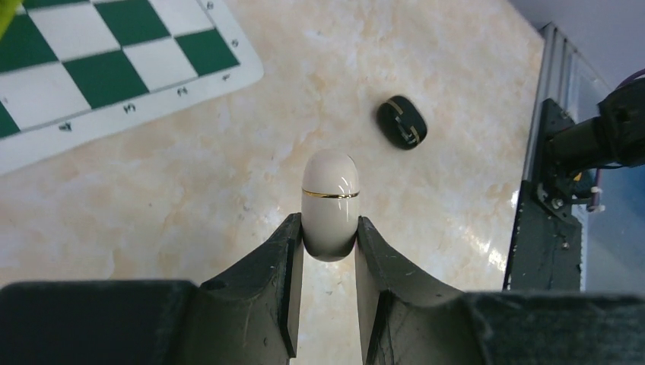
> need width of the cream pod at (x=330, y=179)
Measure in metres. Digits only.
0.021
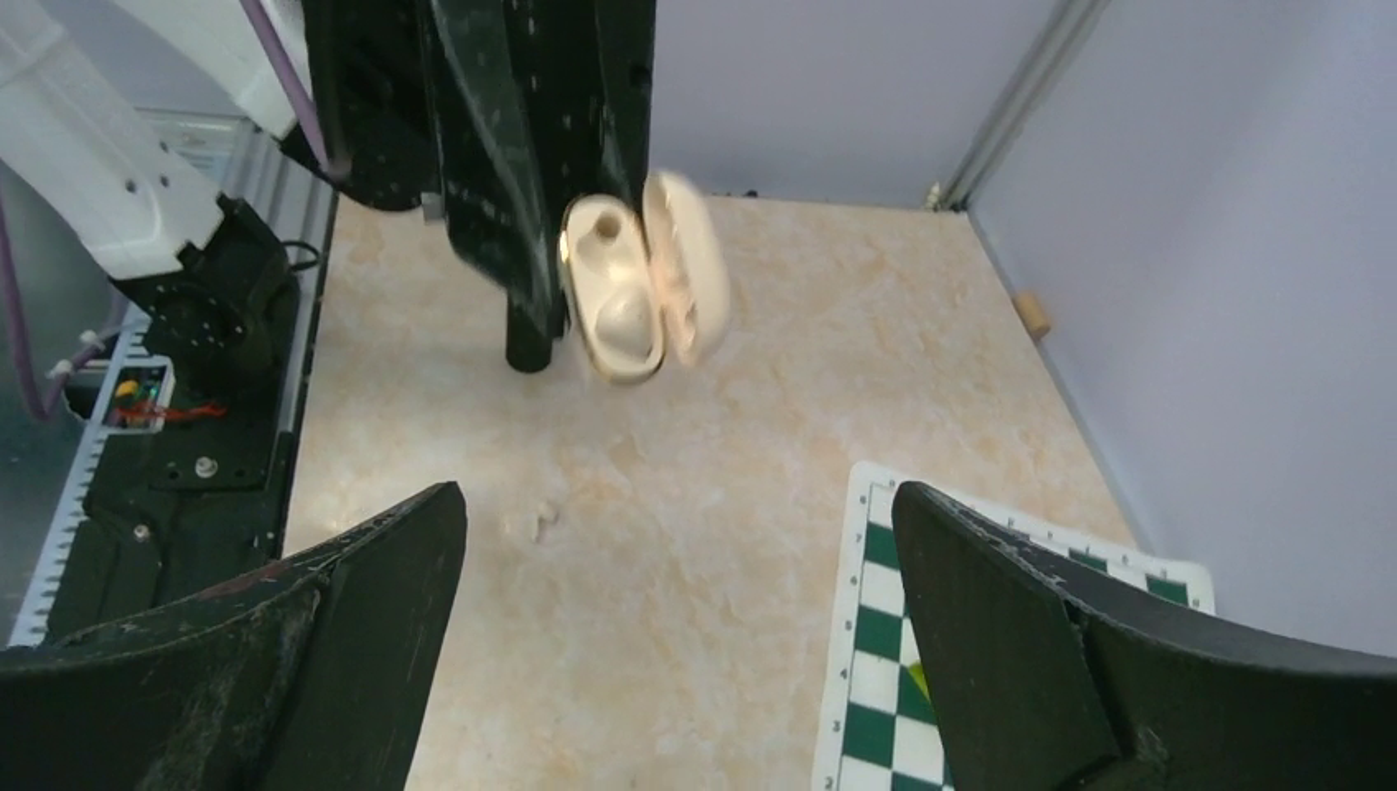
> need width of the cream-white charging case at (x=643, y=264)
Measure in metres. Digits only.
0.042
